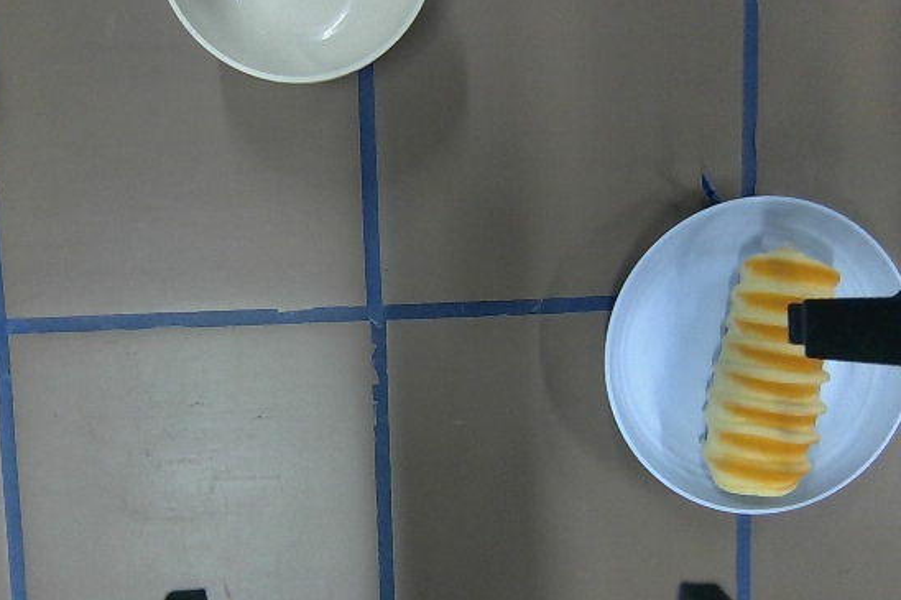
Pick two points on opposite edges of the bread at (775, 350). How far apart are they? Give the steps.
Actual size ~ 15.1 cm
Edge pixels: (749, 494), (794, 250)
Apparent size = sqrt((794 - 749)**2 + (494 - 250)**2) = 248 px
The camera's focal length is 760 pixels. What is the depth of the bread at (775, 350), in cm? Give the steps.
Distance = focal length * actual size / apparent size = 760 * 15.1 / 248 = 46.3 cm
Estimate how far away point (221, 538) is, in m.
0.500
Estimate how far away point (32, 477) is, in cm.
49.2
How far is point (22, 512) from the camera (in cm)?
49.4
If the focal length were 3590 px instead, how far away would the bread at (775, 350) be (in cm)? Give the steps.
Distance = focal length * actual size / apparent size = 3590 * 15.1 / 248 = 218.6 cm
